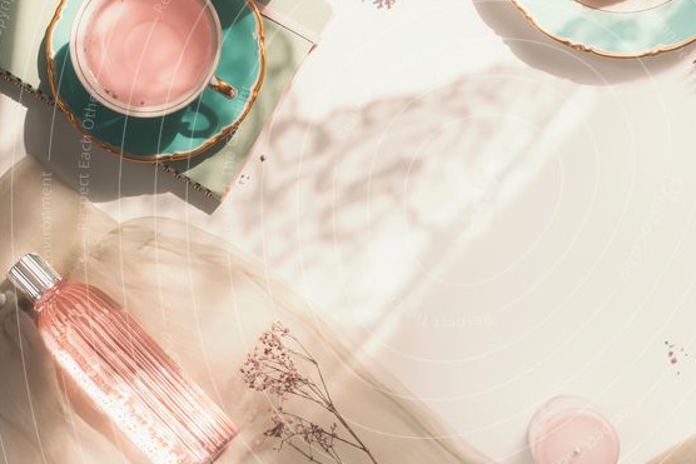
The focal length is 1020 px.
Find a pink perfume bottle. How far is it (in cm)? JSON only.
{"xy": [123, 372], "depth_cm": 67.2}
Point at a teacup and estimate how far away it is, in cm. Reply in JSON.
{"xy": [148, 43], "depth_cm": 65.1}
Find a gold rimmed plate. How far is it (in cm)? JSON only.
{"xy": [190, 118], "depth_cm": 66.2}
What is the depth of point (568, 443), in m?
0.681
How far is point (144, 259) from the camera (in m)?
0.702
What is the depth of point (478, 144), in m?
0.715
